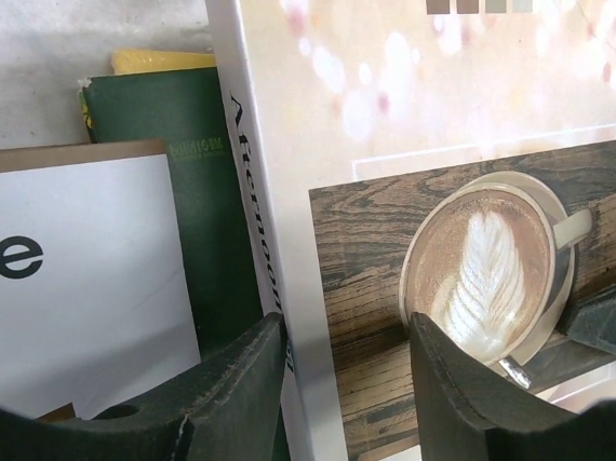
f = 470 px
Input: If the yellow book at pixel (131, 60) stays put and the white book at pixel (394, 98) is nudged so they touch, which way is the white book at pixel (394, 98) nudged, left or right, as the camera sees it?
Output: left
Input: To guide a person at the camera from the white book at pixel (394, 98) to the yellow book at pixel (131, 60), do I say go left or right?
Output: left
